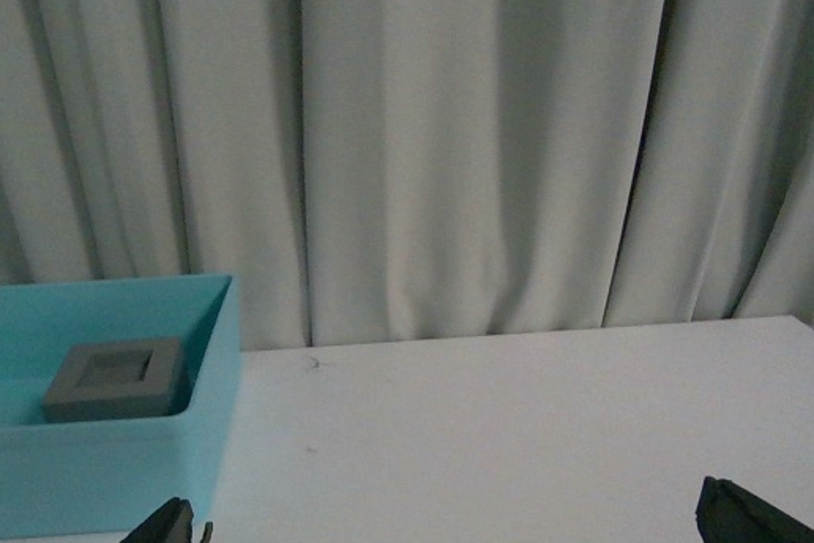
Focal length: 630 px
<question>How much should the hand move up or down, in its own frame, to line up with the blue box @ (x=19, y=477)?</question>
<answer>0.202 m down</answer>
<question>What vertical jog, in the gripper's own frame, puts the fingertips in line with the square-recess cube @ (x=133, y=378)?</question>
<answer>0.181 m down</answer>
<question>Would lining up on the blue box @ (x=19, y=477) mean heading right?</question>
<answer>no</answer>
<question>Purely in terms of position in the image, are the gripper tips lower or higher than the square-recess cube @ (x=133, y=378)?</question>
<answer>lower</answer>
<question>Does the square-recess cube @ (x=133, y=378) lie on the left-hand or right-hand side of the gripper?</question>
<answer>left</answer>
